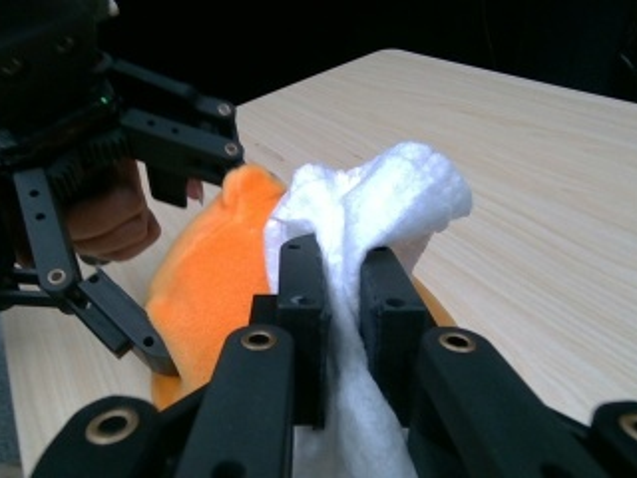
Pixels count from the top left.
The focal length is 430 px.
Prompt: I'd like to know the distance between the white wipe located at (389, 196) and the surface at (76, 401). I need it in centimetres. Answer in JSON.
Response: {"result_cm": 25.7}

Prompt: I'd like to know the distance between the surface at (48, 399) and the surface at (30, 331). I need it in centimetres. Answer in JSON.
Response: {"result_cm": 7.0}

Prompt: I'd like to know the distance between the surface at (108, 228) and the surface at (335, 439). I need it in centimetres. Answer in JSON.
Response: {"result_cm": 15.5}

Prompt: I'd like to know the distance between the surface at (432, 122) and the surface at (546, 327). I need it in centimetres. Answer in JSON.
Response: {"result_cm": 27.8}

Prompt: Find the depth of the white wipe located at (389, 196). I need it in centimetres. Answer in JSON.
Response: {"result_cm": 9.2}

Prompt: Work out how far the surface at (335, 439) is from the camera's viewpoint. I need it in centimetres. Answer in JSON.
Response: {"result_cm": 7.9}

